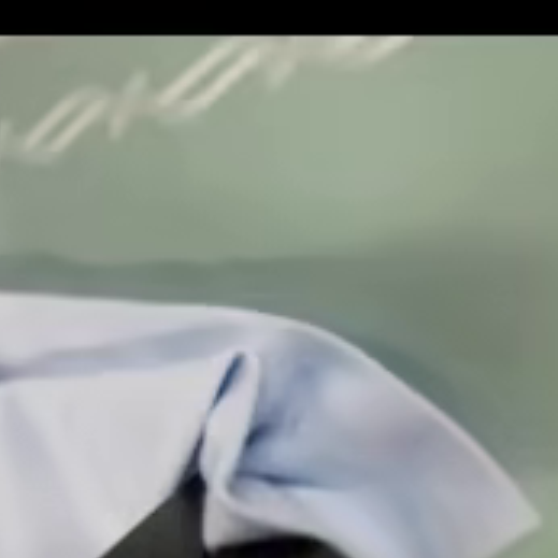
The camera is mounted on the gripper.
I'm trying to figure out if the surface at (185, 82) or the surface at (20, 249) is closer to the camera. Which?
The surface at (185, 82).
Depth of the surface at (398, 311) from the viewer, in metres?
Approx. 0.148 meters.
What's the depth of the surface at (430, 275) in this frame, in metres?
Approx. 0.143 meters.
